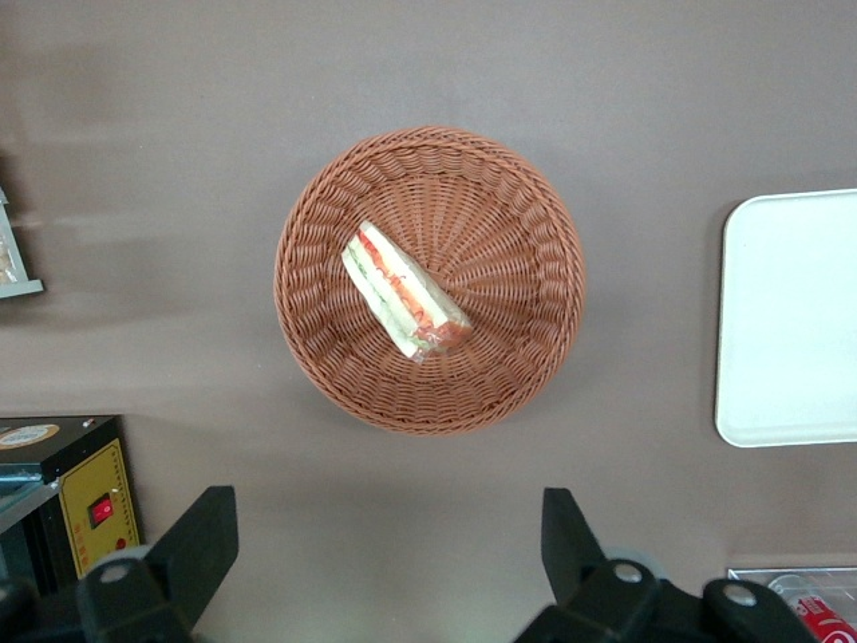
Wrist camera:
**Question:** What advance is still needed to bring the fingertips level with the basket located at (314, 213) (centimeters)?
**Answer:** 34.5 cm

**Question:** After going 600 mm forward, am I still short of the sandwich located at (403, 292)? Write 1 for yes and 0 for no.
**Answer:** 0

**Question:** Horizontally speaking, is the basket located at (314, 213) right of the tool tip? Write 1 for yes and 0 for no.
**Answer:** 0

